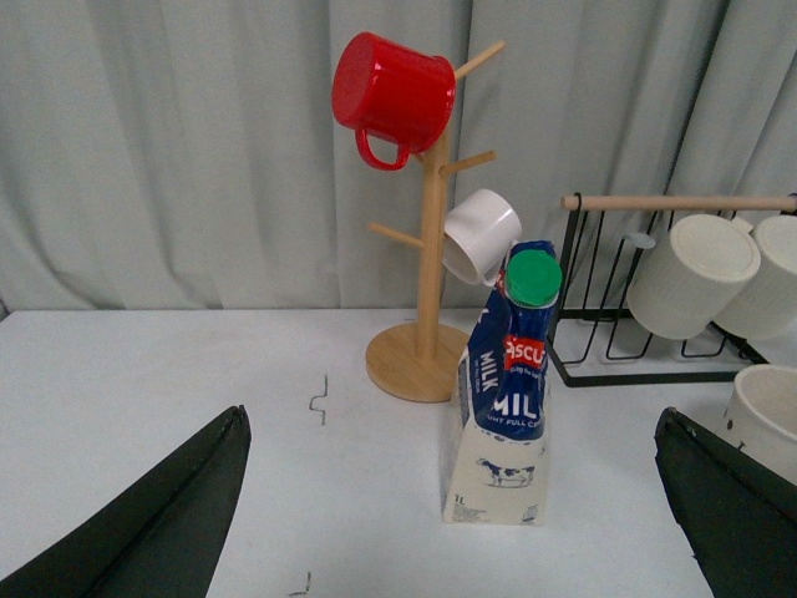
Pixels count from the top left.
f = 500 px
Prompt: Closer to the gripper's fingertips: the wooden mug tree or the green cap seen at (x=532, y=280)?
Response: the green cap

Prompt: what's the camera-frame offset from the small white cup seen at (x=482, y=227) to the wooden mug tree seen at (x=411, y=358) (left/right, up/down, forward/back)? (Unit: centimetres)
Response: left: 6.2 centimeters, down: 12.5 centimeters, forward: 6.6 centimeters

